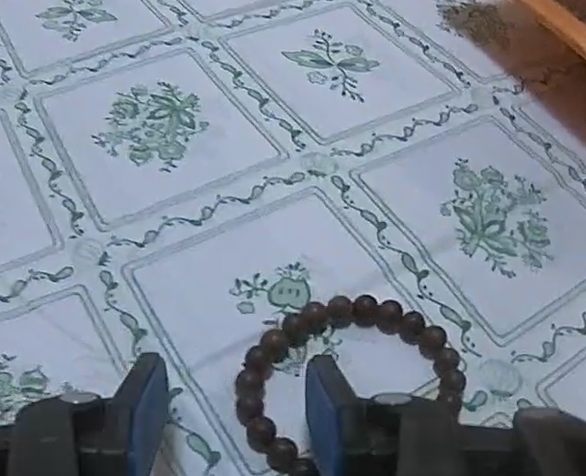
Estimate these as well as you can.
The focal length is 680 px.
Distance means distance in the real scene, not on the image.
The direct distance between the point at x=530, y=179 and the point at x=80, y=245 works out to 16.3 cm.
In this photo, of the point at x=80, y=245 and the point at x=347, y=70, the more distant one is the point at x=347, y=70.
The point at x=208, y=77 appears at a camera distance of 27.3 cm.
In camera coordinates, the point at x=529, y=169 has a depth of 24.7 cm.
